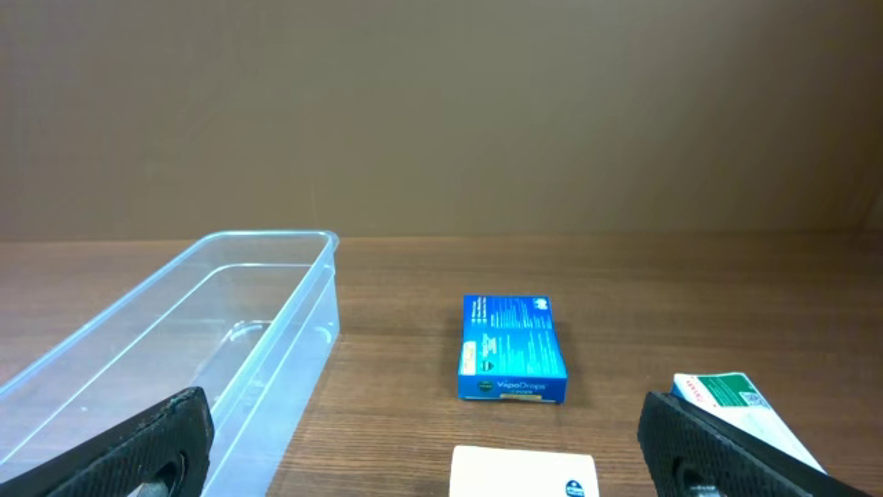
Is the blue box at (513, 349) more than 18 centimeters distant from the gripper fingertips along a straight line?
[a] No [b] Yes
b
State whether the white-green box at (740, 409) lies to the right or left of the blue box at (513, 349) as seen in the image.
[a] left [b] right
b
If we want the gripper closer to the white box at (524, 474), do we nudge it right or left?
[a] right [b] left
a
